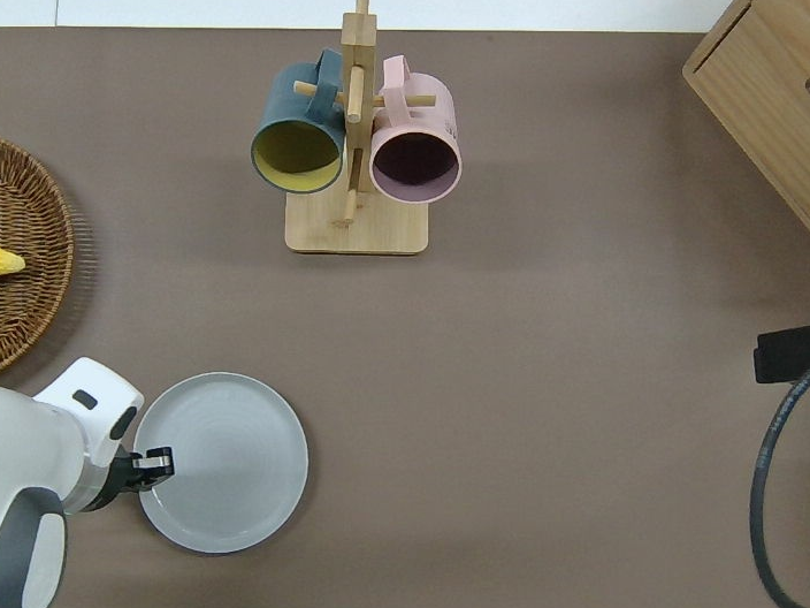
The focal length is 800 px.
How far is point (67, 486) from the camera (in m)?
0.607
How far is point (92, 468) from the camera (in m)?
0.634
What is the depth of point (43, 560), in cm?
54.6
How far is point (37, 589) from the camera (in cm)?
54.1
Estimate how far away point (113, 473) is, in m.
0.687
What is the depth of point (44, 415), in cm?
57.6
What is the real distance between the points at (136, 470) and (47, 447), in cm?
17.1
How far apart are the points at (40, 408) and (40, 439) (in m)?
0.030
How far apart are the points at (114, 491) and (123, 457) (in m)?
0.030
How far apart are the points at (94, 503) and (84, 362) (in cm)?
12.4
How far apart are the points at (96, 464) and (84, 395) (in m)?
0.057
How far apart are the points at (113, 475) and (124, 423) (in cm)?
5.7
